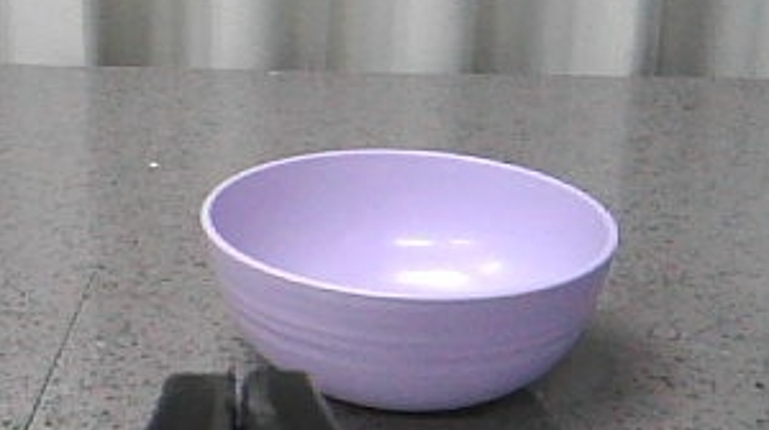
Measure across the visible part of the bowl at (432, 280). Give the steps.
Actual size ≈ 11.3 cm
Opposite edges: (221, 280), (603, 280)
Size in pixels = 603 - 221 = 382 px
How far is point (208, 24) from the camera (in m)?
0.850
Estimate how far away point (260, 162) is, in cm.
64.8
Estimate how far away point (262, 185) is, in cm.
45.5
